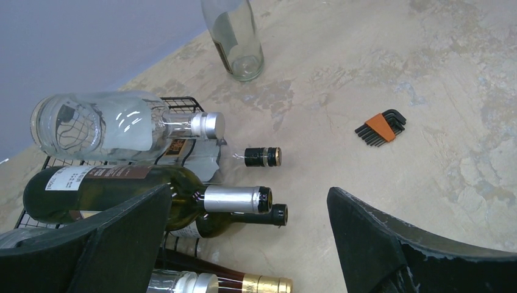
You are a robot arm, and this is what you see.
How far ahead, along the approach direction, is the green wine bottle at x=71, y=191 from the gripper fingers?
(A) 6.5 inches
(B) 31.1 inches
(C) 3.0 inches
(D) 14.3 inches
C
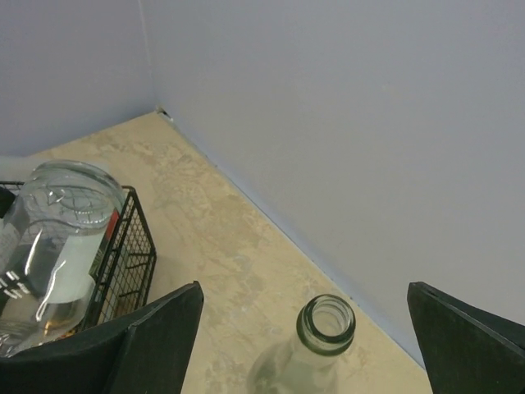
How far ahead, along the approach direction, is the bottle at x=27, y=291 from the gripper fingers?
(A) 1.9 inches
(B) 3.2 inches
B
